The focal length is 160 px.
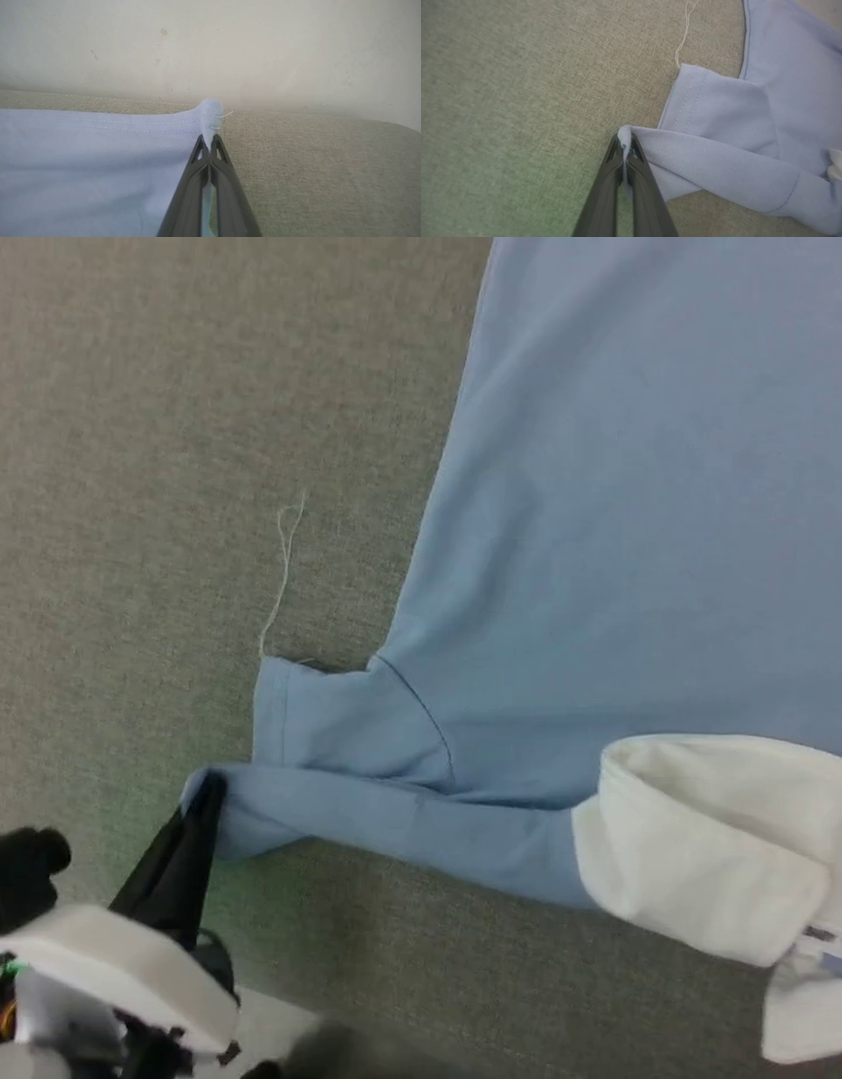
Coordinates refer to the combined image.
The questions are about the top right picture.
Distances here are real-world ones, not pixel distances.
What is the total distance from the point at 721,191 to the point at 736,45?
12.8cm

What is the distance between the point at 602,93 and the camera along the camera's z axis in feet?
0.341

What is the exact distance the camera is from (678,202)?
0.349 ft

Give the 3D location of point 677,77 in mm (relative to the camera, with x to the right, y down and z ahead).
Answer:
(34, -28, 120)

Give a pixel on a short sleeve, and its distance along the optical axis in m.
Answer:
(717, 112), 0.110 m

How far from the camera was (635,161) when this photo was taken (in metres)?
0.074

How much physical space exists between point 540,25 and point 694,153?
129mm

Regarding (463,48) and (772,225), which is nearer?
(463,48)

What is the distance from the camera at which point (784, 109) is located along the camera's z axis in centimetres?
13.8

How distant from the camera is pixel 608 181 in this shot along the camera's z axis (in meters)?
0.066

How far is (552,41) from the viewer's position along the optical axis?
102 millimetres

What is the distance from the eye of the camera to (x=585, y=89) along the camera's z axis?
4.00 inches

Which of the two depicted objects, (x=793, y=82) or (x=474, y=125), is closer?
(x=474, y=125)

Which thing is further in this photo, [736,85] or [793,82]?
[793,82]

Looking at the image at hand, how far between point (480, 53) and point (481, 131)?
0.149 ft

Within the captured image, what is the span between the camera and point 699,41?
13.5 centimetres

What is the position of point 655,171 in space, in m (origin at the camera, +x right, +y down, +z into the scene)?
(0.016, 0.036, 0.103)

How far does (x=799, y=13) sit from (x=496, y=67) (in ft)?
1.038
